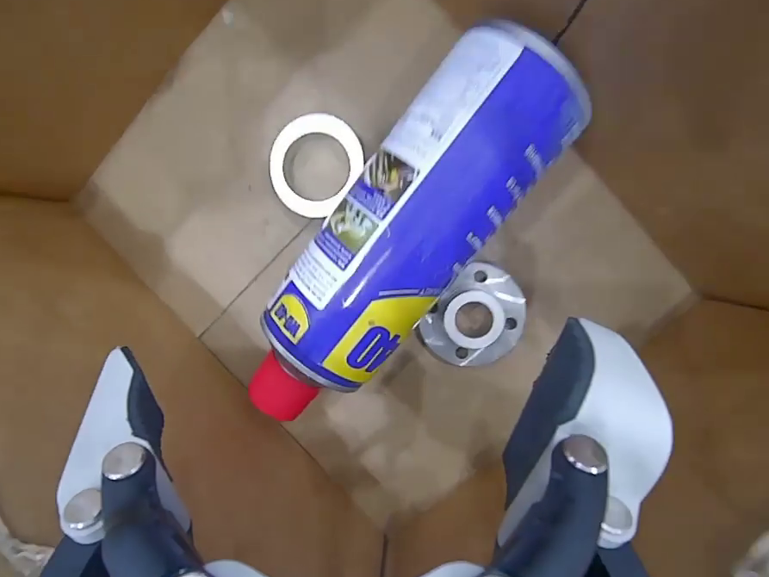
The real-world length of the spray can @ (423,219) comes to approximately 0.15 m.
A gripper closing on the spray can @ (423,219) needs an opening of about 0.06 m.
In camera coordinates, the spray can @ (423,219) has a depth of 0.16 m.
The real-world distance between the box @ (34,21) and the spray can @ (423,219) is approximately 0.17 m.
